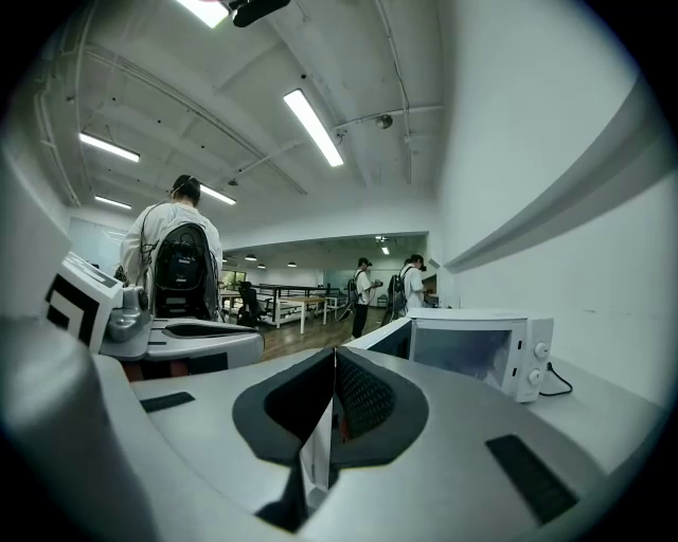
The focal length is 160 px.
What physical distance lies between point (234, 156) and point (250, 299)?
2971mm

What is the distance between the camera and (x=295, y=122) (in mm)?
1844

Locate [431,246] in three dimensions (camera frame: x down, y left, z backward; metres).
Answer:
(-0.357, -1.613, -2.502)

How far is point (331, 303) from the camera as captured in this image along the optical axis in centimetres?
520.9

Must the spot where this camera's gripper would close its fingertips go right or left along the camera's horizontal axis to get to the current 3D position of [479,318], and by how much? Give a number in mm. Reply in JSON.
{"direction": "right", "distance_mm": 391}

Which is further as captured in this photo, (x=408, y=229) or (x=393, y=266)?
(x=393, y=266)

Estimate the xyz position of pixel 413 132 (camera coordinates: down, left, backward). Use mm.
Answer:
(-1752, -996, -1611)

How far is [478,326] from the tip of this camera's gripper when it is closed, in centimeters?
45.7

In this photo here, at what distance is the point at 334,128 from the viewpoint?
5.275 ft

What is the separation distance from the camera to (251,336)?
12.0 cm

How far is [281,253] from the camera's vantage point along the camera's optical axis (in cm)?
531.3

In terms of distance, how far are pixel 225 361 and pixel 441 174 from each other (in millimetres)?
2803

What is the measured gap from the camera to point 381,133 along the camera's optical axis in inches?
72.41

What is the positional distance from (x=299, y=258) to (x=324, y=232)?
6.781 feet

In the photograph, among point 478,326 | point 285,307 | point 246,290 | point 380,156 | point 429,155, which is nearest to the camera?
point 478,326

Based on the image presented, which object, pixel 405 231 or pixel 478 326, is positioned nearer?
pixel 478 326

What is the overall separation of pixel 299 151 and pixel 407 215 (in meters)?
2.238

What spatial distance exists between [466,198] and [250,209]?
206.61 inches

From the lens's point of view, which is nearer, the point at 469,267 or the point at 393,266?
the point at 469,267

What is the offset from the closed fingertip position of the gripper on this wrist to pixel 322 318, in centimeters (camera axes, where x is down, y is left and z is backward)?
(150.4, 44.0, -462.3)

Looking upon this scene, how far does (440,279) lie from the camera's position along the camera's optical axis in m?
2.415

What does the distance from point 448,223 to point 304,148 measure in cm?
253.8

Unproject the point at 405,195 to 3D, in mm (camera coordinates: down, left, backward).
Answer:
(-1368, -1294, -2779)

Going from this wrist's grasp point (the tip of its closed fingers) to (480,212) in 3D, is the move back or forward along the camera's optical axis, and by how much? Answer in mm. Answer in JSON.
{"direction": "forward", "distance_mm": 877}

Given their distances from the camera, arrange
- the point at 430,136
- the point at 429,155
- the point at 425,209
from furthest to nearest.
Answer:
the point at 425,209 → the point at 429,155 → the point at 430,136

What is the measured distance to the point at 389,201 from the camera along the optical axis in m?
2.894

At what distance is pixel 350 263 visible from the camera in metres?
4.632
